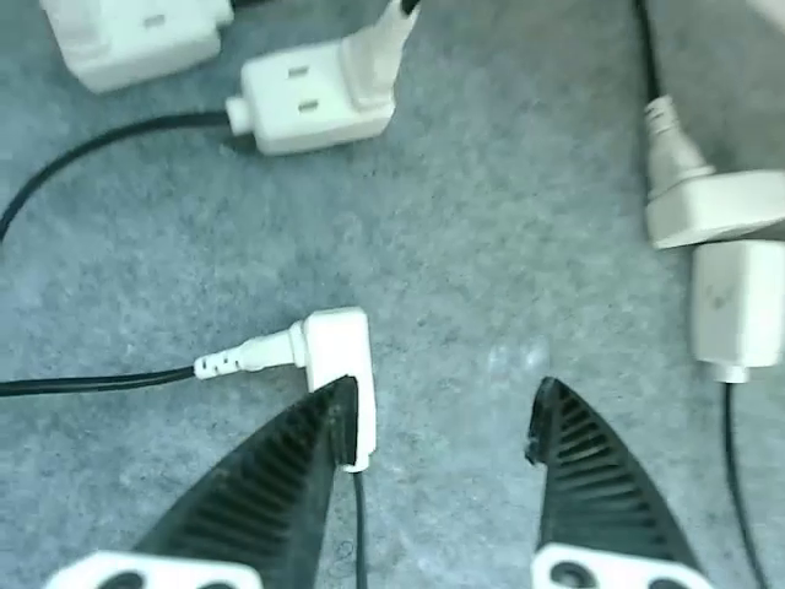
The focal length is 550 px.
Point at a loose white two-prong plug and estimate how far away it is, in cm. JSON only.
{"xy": [337, 356], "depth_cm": 19.0}
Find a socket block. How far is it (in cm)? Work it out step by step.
Location: (736, 308)
Edge pixels: (737, 241), (737, 382)
Size in the image = 382 − 241 = 141 px
Physical size ≈ 6.0 cm
Depth = focal length × physical size ÷ size in the image = 550 × 6.0 ÷ 141 = 23.4 cm
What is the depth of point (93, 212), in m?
0.20
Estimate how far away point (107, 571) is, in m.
0.08
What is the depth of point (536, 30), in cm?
22.7
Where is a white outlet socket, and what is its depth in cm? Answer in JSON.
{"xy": [313, 109], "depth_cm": 19.2}
